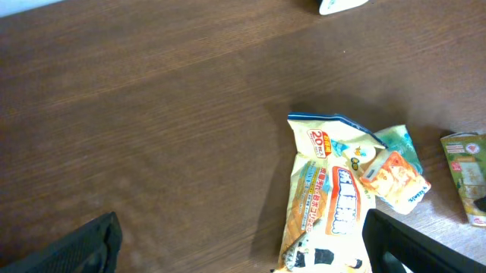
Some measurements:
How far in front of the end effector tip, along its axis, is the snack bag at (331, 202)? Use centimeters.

15.9 cm.

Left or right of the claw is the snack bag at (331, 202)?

Confirmed: right.

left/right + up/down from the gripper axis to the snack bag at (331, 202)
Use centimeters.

The gripper should go 10.4 cm to the right and 12.6 cm down.

